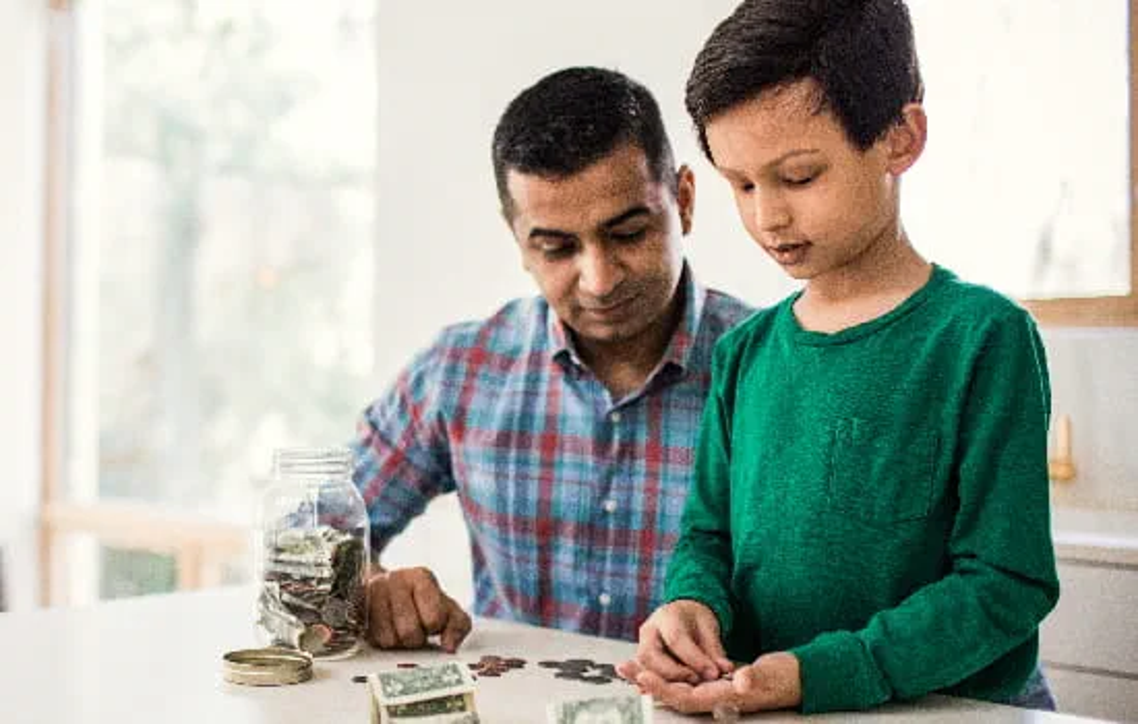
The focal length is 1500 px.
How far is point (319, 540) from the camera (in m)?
1.58
